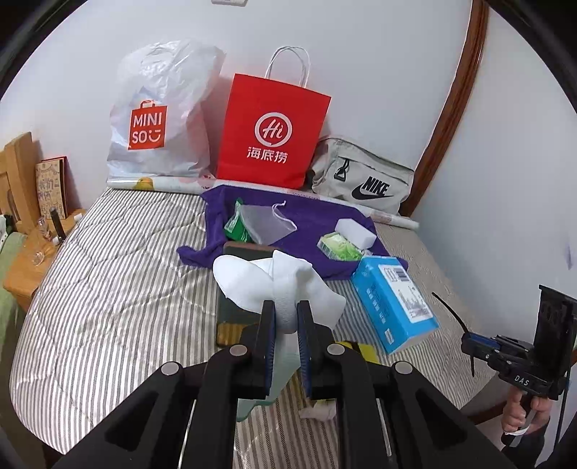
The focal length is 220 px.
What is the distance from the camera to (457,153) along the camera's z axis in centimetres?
55.9

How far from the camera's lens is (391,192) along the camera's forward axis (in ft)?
1.915

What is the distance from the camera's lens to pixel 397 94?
0.509 m

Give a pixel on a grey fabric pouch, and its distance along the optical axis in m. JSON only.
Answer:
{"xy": [364, 180], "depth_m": 0.551}

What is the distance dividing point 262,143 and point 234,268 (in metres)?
0.425

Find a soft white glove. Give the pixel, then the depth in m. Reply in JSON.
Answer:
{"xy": [274, 285], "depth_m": 0.123}

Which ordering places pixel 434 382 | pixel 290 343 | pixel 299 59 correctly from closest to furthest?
pixel 290 343 < pixel 434 382 < pixel 299 59

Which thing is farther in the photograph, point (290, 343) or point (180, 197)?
point (180, 197)

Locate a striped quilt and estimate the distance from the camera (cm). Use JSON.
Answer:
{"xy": [108, 307], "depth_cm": 21.3}

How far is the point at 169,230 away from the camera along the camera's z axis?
348 millimetres

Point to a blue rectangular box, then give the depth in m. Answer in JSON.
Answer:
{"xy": [393, 307], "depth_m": 0.279}

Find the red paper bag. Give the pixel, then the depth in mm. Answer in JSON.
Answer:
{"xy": [271, 130], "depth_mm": 452}

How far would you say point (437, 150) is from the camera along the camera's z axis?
621mm

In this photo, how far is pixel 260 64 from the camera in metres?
0.413

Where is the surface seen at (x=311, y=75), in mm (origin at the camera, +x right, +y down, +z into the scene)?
(72, -469, 456)

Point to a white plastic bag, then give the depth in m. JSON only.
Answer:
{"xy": [159, 119], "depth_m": 0.325}

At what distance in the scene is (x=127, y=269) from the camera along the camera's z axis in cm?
26.4

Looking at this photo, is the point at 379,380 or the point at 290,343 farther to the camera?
the point at 290,343

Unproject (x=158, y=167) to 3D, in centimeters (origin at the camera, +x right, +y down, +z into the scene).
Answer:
(-26.8, -17.4, 39.1)

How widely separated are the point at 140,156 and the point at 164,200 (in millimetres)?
114

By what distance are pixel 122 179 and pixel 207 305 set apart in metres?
0.360

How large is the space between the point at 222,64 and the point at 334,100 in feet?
1.060

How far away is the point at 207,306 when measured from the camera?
10.60 inches
